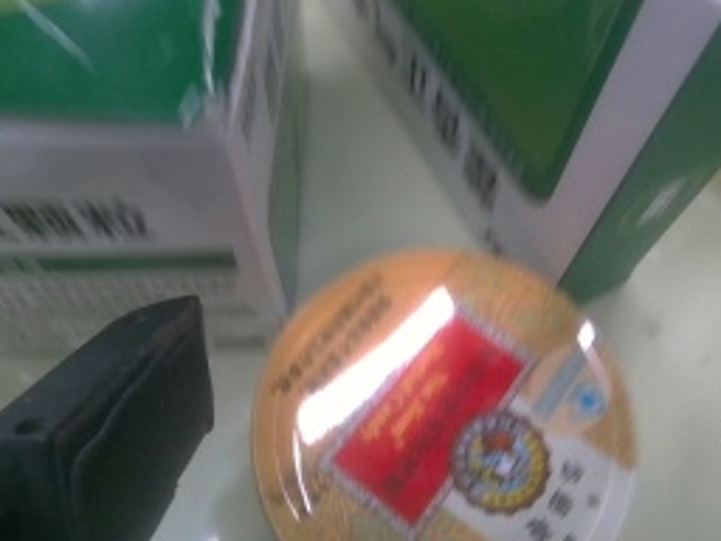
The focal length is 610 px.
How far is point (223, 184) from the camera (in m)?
0.08
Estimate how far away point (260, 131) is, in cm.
9.3
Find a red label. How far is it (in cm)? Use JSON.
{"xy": [457, 376], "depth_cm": 11.3}
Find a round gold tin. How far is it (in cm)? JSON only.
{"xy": [446, 432], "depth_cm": 10.9}
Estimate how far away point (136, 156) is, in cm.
7.4
